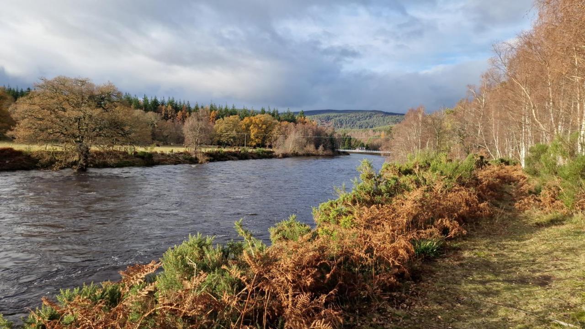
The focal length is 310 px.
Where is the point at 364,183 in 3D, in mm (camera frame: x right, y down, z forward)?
(2420, 618, 10328)

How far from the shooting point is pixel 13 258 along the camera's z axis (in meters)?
9.41

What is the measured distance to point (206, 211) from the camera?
1650cm

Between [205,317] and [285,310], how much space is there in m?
0.98

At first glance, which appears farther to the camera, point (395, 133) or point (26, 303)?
point (395, 133)

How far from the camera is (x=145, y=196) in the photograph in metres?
20.2

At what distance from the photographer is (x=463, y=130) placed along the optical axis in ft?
153

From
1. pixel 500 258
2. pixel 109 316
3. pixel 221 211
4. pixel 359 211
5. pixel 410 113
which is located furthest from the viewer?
pixel 410 113

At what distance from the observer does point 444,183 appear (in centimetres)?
1099

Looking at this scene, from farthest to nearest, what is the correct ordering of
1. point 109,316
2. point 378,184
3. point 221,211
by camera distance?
point 221,211 > point 378,184 > point 109,316

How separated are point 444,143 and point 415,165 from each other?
41.3 meters

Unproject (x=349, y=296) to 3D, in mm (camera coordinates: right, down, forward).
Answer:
(953, 2209, 5180)

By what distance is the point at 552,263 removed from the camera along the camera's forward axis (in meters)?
6.19

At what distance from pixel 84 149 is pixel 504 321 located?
36.0m

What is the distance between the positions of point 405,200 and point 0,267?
11.8 m

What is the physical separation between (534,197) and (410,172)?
176 inches

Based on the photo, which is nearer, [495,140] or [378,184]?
[378,184]

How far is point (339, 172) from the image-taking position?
4322 centimetres

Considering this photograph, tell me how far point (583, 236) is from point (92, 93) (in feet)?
133

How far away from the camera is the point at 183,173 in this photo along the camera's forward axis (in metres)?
34.5

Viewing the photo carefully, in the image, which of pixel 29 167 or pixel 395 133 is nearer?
pixel 29 167

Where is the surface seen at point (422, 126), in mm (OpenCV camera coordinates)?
(22041, -6469, 52406)

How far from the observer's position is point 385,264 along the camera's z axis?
5.90 metres
